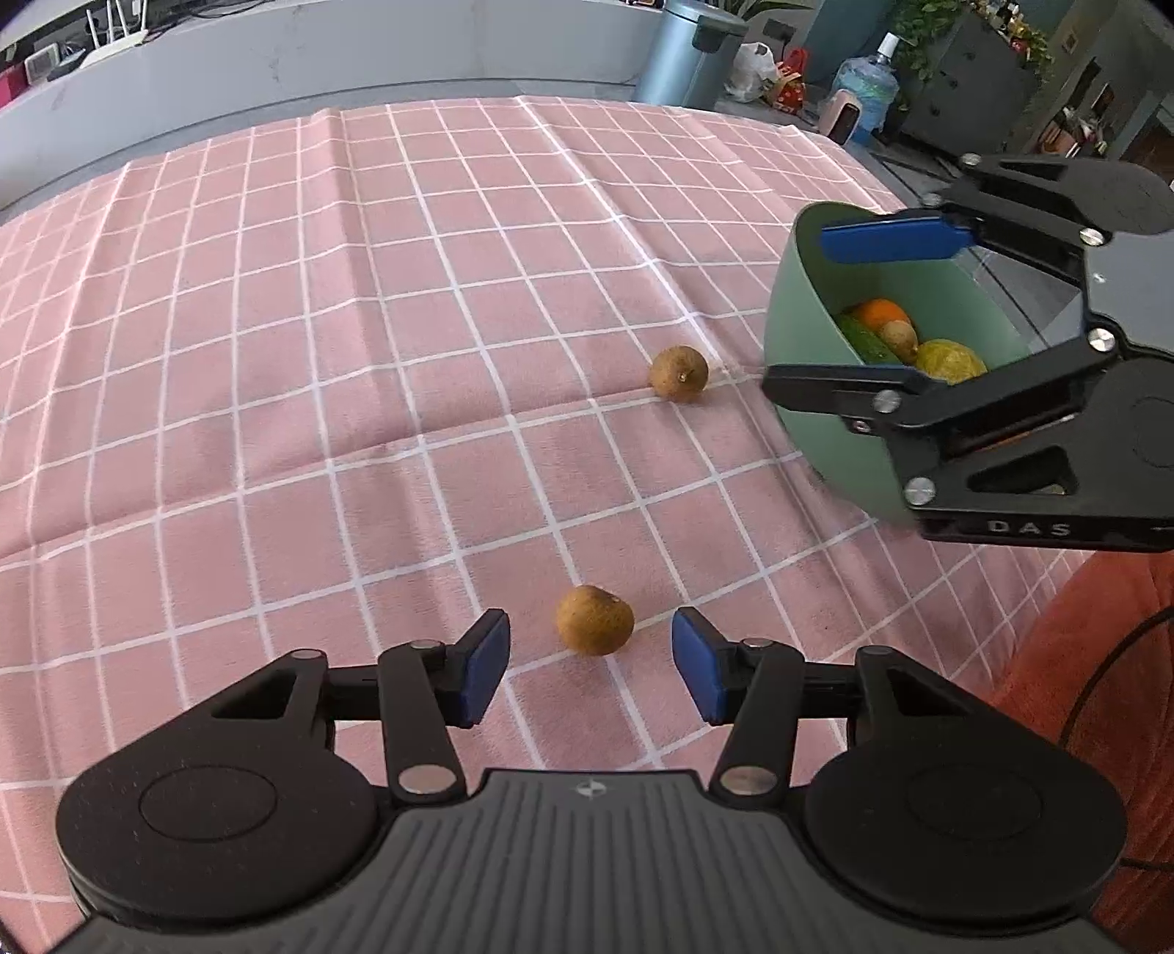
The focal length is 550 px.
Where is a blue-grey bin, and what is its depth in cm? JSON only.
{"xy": [698, 37], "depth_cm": 105.8}
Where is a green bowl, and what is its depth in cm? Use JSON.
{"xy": [943, 303], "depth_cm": 28.3}
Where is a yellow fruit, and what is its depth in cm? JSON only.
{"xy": [593, 621], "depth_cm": 17.6}
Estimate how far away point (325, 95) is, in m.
1.072
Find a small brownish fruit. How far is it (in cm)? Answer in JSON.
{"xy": [679, 372], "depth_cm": 23.7}
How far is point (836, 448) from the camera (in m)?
0.217
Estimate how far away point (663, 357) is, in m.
0.241
